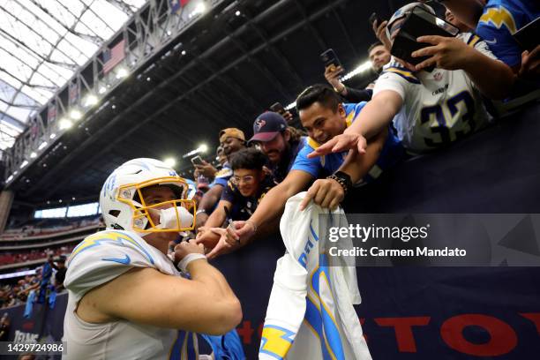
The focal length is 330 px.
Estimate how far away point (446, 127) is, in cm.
96.9
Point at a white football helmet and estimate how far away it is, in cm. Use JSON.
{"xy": [134, 205], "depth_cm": 92.7}
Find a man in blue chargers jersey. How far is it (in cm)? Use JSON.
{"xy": [307, 169], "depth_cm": 124.1}
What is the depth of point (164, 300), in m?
0.71
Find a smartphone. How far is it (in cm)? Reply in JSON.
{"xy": [417, 30], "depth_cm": 85.6}
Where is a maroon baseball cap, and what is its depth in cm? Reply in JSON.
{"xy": [267, 126], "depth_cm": 173.1}
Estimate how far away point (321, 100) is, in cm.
116.8
